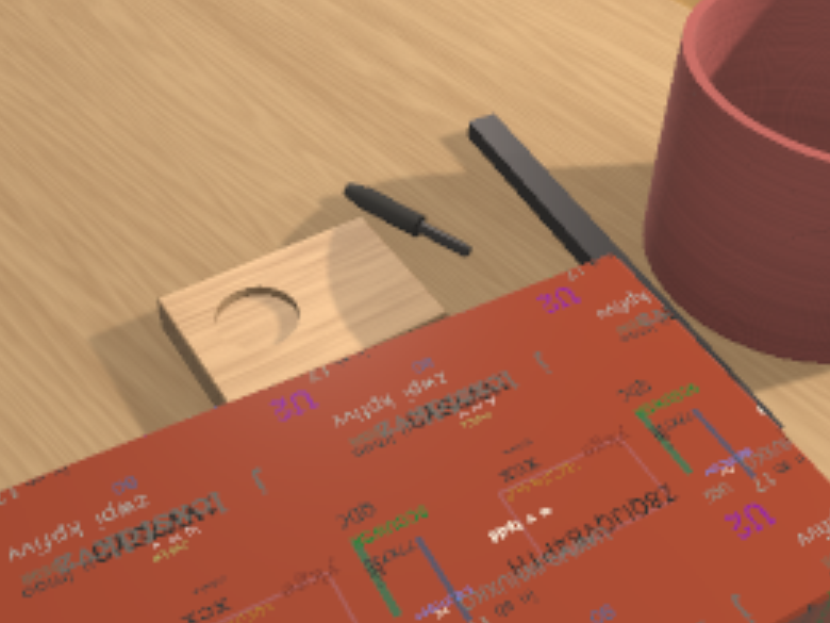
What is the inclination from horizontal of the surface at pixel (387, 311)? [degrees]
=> roughly 0°
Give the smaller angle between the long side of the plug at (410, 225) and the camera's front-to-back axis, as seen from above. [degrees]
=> roughly 56°
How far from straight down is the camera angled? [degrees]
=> roughly 43°
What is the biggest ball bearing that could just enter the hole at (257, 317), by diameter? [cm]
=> roughly 2.3 cm
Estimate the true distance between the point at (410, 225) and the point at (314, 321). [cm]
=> roughly 5.2 cm
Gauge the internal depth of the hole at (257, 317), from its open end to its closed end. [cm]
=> roughly 0.3 cm
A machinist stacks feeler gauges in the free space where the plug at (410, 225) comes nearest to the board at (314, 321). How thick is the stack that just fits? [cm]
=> roughly 1.0 cm
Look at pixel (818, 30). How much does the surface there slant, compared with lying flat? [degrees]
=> roughly 89°
